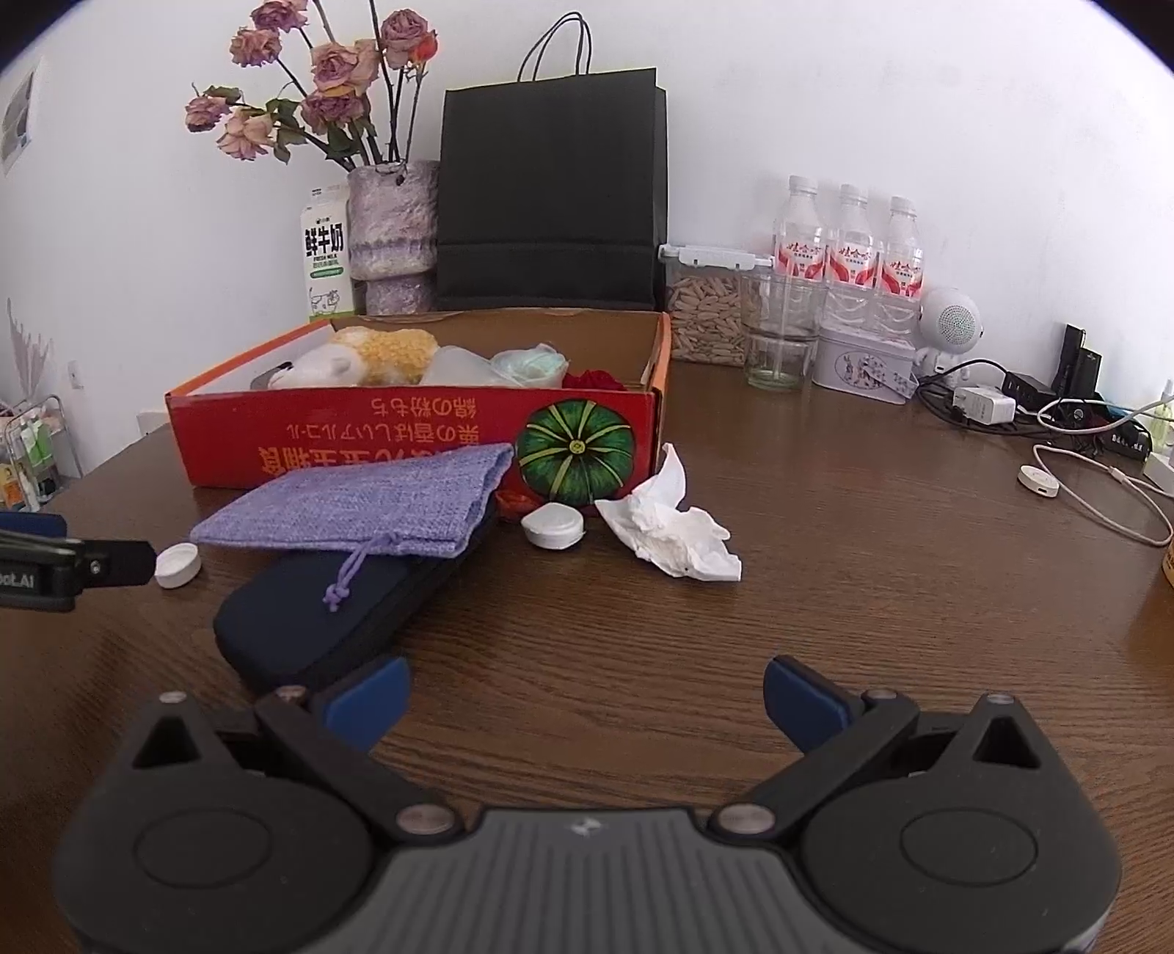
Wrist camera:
Which way in the image should the white cap at <552, 525> be dragged so it ends up nearer the plush sheep, right or left?
Answer:
Left.
Splitting the picture with one vertical line so the white cap at <552, 525> and the plush sheep land on different sides, which side gets the plush sheep: right or left?
Answer:
Left.
In a list sorted by increasing x-coordinate, would an object exactly at the image centre come after or before the dark case at <331, 624>?
Answer:
After.
